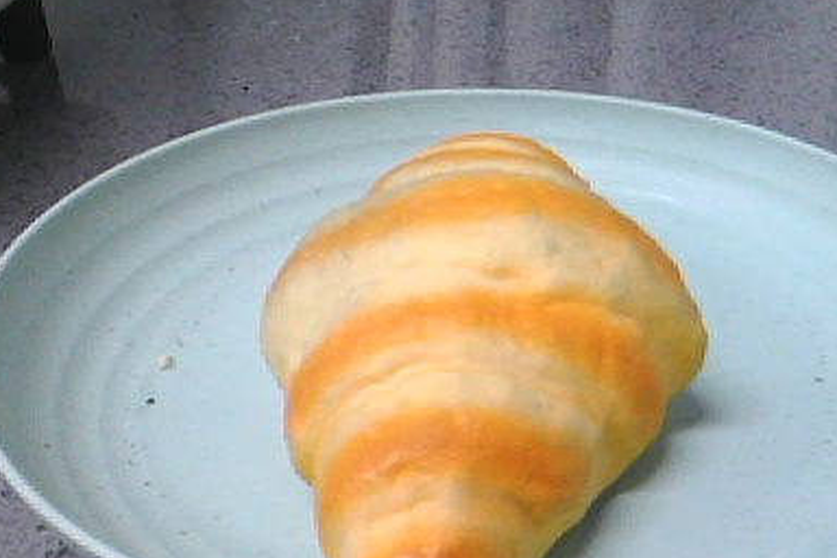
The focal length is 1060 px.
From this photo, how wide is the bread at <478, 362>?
7.6 centimetres wide.
